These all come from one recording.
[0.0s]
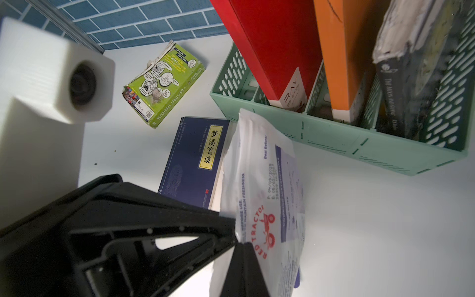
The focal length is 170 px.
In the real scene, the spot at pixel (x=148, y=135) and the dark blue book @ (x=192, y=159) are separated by 16.1 cm, point to point.
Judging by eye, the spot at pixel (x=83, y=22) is 55.0 cm from the camera.
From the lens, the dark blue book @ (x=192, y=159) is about 36.4 cm away.
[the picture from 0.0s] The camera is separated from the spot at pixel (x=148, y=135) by 43.2 cm.
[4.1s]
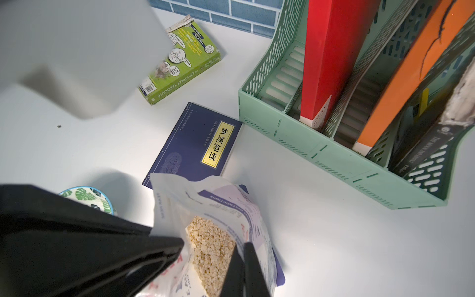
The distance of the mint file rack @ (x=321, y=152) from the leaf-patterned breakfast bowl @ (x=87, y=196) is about 40.0 cm.
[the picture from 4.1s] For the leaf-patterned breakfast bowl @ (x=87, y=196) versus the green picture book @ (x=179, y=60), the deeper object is the green picture book.
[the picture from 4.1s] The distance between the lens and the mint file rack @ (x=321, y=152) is 28.6 cm.
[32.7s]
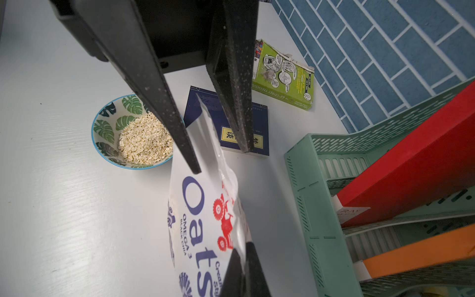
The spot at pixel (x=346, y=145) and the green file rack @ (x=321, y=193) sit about 17.2 cm from each other.
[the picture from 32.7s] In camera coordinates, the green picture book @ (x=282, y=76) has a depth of 44.9 cm.
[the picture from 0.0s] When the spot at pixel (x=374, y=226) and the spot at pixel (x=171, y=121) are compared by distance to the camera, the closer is the spot at pixel (x=374, y=226).
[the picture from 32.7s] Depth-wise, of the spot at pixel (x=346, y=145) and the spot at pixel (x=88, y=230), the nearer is the spot at pixel (x=88, y=230).
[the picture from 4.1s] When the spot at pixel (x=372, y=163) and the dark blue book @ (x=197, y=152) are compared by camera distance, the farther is the dark blue book @ (x=197, y=152).
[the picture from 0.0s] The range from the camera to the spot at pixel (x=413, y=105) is 17.2 cm.
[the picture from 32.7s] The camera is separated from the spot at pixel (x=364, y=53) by 43.6 cm.
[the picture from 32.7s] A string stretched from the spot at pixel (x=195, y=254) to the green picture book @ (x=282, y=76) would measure 43.9 cm.
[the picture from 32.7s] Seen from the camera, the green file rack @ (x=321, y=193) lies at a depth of 27.5 cm.
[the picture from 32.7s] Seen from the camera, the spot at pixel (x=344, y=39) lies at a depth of 46.5 cm.
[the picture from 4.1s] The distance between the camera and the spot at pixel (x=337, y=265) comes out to 27.6 cm.
